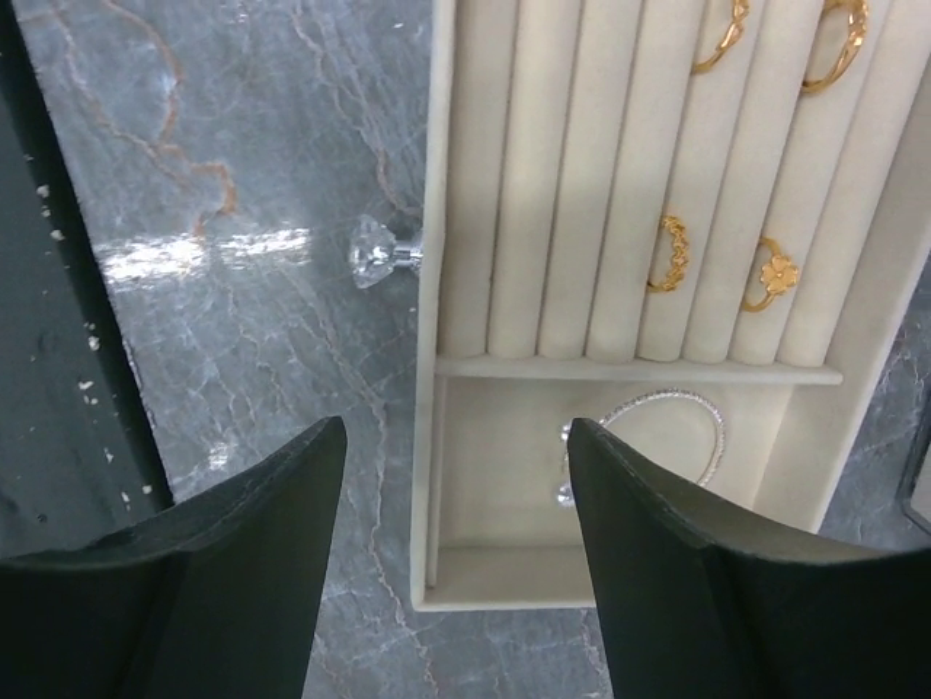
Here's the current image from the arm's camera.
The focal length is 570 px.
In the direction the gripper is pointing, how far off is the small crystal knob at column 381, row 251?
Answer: Approx. 5cm.
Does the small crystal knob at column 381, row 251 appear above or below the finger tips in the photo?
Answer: In the photo, the small crystal knob at column 381, row 251 is above the finger tips.
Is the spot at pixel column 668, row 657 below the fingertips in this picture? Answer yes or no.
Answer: Yes.
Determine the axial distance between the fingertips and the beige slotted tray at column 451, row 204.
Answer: 4cm.
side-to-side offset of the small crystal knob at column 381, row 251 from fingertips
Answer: Maybe 2cm to the left.
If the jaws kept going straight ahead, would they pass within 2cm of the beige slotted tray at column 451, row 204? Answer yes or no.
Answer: No
